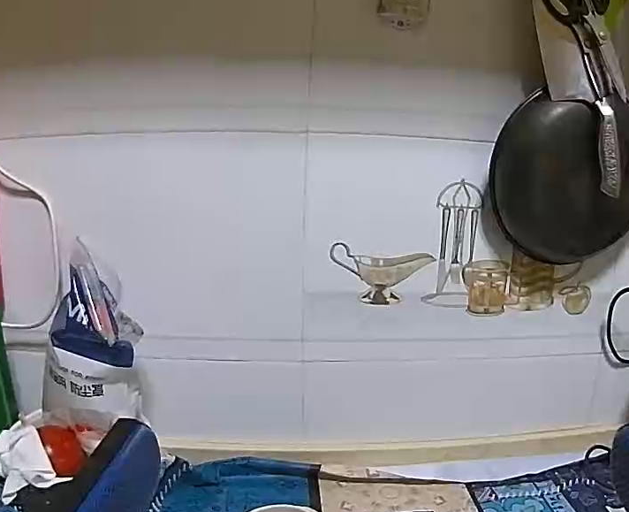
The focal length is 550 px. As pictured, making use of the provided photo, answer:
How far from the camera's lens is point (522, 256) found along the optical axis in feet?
2.271

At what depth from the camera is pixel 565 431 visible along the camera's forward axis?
752 millimetres

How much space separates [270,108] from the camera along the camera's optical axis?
2.107 ft

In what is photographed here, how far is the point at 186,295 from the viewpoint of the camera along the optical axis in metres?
0.692

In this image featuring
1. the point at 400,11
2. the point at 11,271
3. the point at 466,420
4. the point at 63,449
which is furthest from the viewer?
the point at 466,420

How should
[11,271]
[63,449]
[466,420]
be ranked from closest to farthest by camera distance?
[63,449]
[11,271]
[466,420]

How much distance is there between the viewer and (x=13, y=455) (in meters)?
0.526

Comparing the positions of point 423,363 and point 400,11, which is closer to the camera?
point 400,11

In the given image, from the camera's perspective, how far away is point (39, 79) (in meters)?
0.622

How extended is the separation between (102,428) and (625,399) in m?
0.766

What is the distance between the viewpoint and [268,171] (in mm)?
660

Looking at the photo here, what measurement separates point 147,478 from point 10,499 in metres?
0.553

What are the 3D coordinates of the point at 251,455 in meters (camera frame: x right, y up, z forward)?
(-0.094, -0.279, 0.727)

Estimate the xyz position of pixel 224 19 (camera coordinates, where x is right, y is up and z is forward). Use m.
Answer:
(-0.116, 0.287, 0.616)

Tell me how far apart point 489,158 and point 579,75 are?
0.160m

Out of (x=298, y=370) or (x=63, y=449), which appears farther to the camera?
(x=298, y=370)

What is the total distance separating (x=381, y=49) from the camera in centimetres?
62.8

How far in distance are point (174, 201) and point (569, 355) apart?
1.946 feet

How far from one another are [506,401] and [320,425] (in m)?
0.274

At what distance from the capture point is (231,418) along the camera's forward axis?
732mm

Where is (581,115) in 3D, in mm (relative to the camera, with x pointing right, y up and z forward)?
(311, 169, 569)

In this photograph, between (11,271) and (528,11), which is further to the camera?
(11,271)

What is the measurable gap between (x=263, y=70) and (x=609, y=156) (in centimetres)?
42.4
